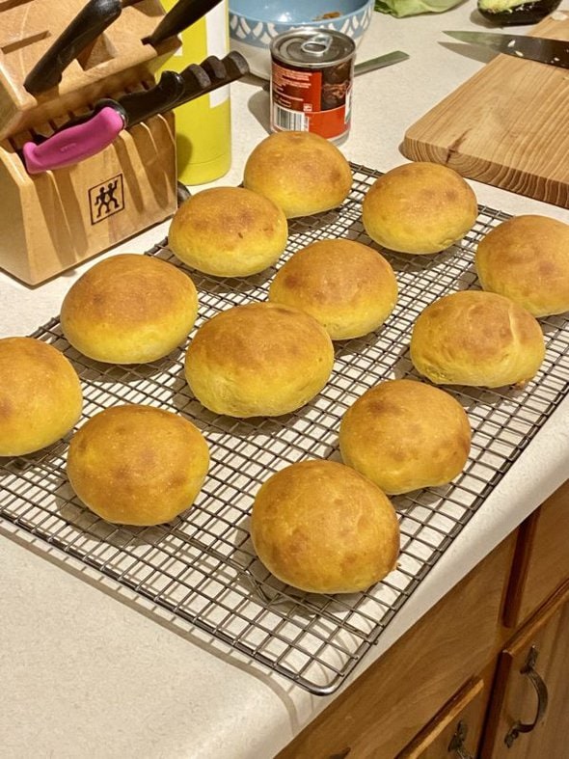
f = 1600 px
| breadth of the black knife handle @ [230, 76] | 0.03 metres |
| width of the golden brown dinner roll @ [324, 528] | 0.09 metres |
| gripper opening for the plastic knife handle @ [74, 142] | 0.03 metres |
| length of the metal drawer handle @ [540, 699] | 0.09 metres |
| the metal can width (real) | 0.08 metres |
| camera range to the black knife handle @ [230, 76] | 1.37 metres |
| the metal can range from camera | 1.51 metres |
